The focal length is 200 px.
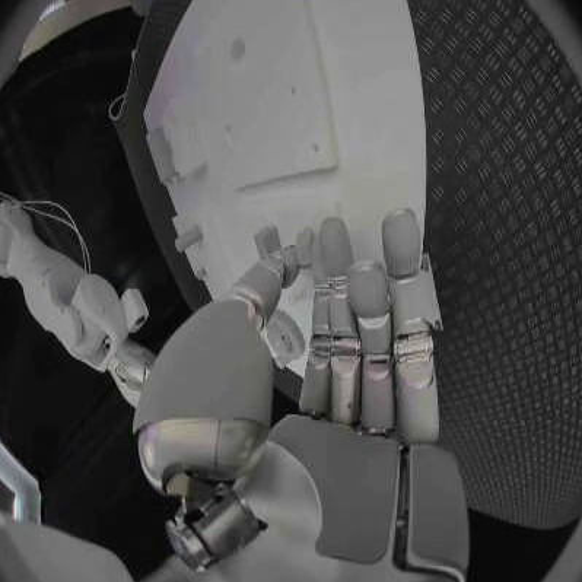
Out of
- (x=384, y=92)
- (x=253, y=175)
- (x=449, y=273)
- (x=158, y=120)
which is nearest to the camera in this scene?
(x=384, y=92)

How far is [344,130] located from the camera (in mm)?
96

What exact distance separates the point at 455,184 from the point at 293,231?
11.4 cm

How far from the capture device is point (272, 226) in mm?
157

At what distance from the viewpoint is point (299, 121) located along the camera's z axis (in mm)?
102

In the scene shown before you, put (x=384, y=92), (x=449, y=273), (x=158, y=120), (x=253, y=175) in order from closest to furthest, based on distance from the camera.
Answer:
(x=384, y=92) < (x=449, y=273) < (x=253, y=175) < (x=158, y=120)

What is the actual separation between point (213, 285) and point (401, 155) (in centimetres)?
30.8

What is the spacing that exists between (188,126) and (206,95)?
0.144 ft

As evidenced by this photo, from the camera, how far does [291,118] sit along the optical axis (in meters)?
0.105

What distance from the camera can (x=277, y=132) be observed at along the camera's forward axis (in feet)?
0.375

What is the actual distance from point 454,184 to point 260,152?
0.124 m

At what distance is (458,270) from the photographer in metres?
0.091

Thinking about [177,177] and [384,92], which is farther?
[177,177]

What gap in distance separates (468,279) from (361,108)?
0.321ft

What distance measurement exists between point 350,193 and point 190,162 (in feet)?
0.562

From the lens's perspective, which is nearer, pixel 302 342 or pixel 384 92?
pixel 384 92

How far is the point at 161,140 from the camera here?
19.9cm

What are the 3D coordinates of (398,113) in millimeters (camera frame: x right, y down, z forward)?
(53, -72, 75)

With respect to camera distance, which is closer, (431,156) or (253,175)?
(431,156)

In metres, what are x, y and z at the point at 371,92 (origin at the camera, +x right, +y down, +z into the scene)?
(0.040, -0.082, 0.078)

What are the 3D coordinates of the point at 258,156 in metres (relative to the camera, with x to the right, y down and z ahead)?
(-0.024, -0.080, 0.134)

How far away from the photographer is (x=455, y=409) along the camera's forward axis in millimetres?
127

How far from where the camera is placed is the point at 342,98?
88 mm
